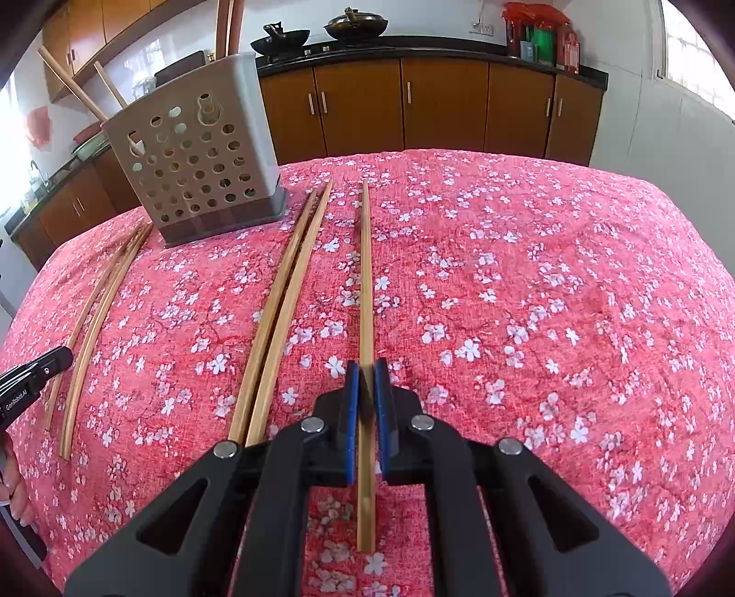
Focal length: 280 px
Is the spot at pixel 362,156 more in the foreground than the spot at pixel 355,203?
No
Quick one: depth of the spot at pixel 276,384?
13 cm
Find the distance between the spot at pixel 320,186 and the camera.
25 cm
